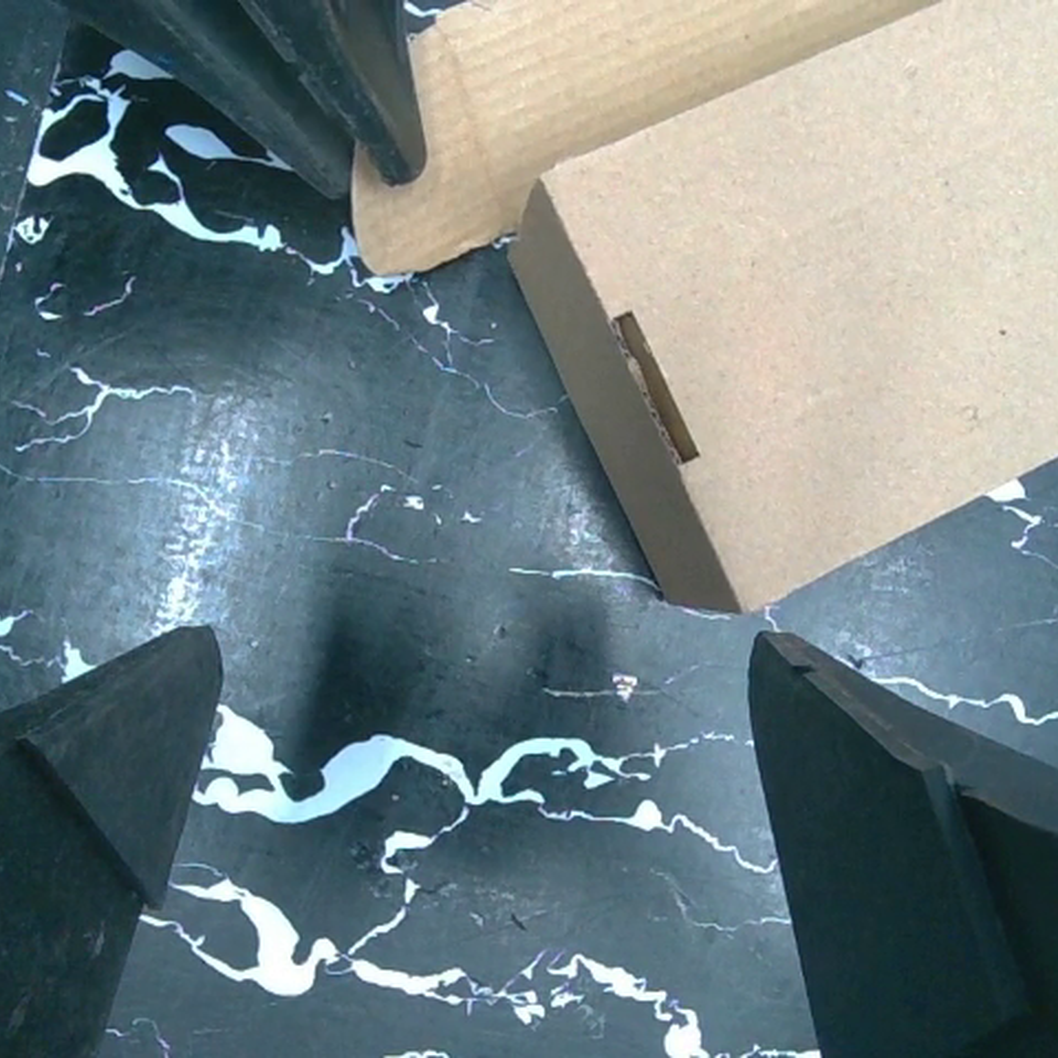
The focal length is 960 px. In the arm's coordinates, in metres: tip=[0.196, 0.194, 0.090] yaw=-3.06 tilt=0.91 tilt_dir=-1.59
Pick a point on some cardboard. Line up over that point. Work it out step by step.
Cardboard: at (931, 254)
Spot straight below the gripper: (449, 624)
Gap right in the picture ~ 0.090 m
Gap up in the picture ~ 0.073 m
Picture right, in the arm's axes = (cos(yaw), sin(yaw)) = (cos(-3.06), sin(-3.06)) = (-0.997, -0.082)
Picture up, in the arm's axes = (-sin(yaw), cos(yaw)) = (0.082, -0.997)
Move = gap right * picture right + gap up * picture up = 0.090 * (-0.997, -0.082) + 0.073 * (0.082, -0.997) = (-0.084, -0.080) m
Target = tip + move = (0.196, 0.194) + (-0.084, -0.080) = (0.112, 0.114) m
Distance to move = sqrt((-0.084)**2 + (-0.080)**2) = 0.116 m
Lined up before the move (within 0.02 m)? 0.116 >= 0.02, so no
